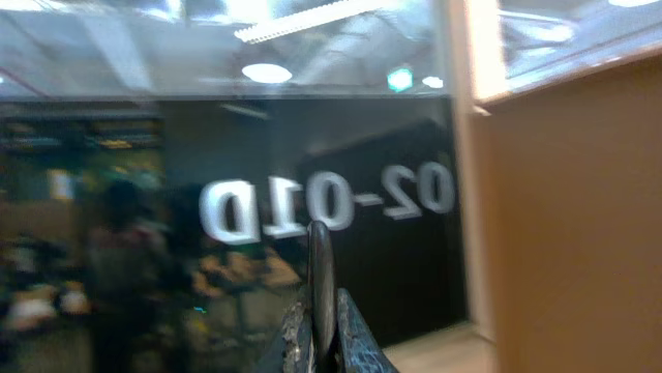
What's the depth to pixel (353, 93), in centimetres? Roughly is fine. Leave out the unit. 57
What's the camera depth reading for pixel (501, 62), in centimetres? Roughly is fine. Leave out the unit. 60
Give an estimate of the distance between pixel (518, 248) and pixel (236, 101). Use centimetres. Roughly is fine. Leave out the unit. 49
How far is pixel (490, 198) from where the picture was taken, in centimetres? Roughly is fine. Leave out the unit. 55
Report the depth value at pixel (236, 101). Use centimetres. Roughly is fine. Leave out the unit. 50
